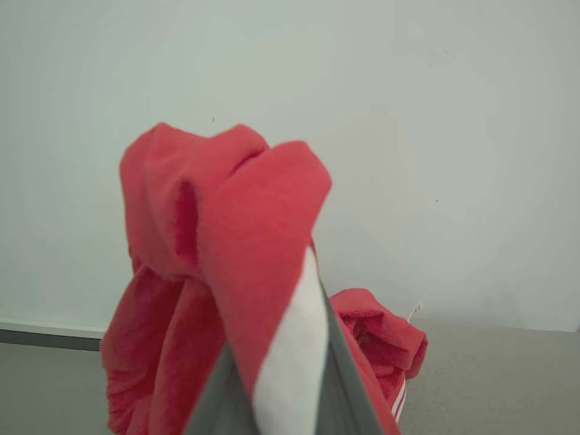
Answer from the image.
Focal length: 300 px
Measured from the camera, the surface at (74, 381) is 61.4 centimetres away.
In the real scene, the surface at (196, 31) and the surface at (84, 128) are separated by 26.5 centimetres, point to point.
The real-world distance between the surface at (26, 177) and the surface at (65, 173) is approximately 7.3 centimetres.
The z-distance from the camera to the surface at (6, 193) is 54.6 centimetres.
